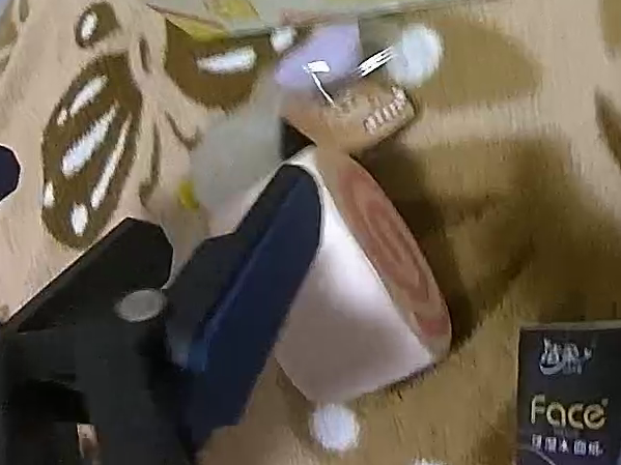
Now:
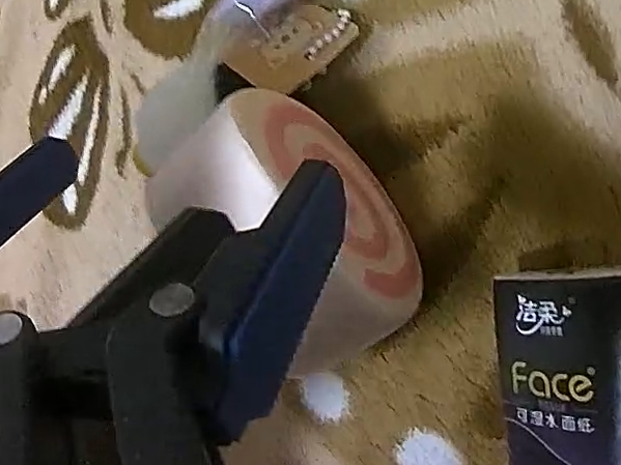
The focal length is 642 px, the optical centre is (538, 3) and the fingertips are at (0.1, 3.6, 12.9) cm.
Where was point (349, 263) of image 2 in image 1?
[399, 304]
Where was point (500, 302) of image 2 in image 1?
[526, 346]
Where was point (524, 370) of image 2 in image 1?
[543, 402]
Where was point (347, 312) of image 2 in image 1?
[381, 350]
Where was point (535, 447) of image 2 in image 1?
out of view
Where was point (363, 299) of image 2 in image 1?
[404, 339]
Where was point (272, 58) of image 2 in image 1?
[333, 124]
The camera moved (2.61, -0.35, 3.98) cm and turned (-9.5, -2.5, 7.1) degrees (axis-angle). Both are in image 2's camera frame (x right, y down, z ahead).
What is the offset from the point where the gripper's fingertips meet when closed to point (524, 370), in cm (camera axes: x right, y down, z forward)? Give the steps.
Match in image 1: (543, 402)
Lens distortion: too large to triangulate
Estimated depth ≈ 14.7 cm
Right of the camera ≈ -0.4 cm
Down from the camera ≈ 9.5 cm
From the fingertips = (right, down, depth) − fingertips = (-0.4, 9.5, 14.7) − (0.1, 3.6, 12.9) = (-0.5, 5.9, 1.8) cm
Would the fingertips close on that exact spot? no
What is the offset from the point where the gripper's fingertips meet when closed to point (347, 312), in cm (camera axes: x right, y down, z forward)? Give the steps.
Match in image 1: (381, 350)
Lens distortion: too large to triangulate
Estimated depth ≈ 15.2 cm
Right of the camera ≈ -5.1 cm
Down from the camera ≈ 8.3 cm
From the fingertips = (right, down, depth) − fingertips = (-5.1, 8.3, 15.2) − (0.1, 3.6, 12.9) = (-5.2, 4.7, 2.3) cm
Would the fingertips close on that exact spot? no
